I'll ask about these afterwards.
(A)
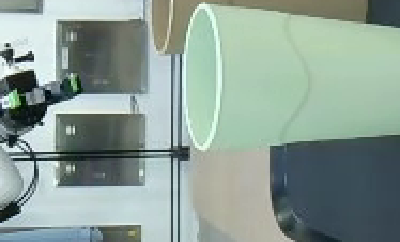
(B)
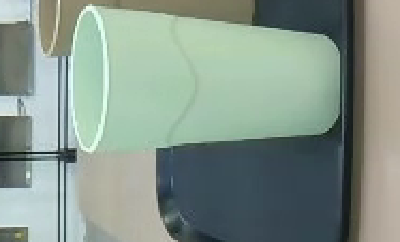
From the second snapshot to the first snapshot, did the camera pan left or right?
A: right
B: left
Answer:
B
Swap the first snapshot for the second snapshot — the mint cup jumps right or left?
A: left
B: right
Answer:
A
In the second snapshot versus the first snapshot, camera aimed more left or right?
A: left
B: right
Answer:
B
